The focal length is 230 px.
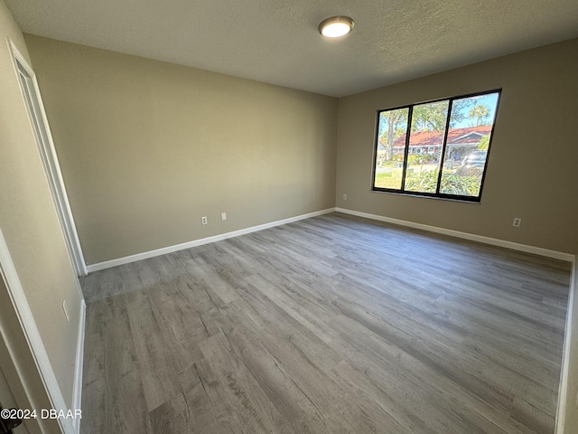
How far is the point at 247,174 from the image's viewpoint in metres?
3.92

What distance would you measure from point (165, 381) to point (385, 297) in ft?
6.12

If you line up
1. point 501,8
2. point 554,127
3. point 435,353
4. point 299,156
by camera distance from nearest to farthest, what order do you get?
point 435,353, point 501,8, point 554,127, point 299,156

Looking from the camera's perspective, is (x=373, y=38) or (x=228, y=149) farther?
(x=228, y=149)

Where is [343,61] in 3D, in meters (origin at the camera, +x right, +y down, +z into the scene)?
(0.73, -2.06, 3.00)

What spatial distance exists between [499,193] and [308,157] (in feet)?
10.4

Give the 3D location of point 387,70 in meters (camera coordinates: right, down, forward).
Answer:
(1.46, -2.16, 3.33)

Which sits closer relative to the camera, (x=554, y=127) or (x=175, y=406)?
(x=175, y=406)

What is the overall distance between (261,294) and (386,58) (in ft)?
10.7

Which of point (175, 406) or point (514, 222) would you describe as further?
point (514, 222)

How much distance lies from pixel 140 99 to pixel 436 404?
394 centimetres

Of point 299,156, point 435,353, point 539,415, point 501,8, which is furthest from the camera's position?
point 299,156

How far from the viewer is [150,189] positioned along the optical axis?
9.95 ft

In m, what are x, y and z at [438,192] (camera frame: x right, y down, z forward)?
(2.55, -0.42, 3.86)

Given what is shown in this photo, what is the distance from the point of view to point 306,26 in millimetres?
2170

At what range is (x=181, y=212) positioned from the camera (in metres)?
3.35

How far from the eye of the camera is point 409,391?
131 centimetres

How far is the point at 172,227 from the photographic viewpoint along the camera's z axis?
330 centimetres

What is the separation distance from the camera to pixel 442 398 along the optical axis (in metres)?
1.27

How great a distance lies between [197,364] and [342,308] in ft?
3.98

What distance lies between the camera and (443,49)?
2695mm

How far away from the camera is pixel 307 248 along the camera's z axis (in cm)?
335

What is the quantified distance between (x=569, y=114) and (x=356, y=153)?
2.89 meters
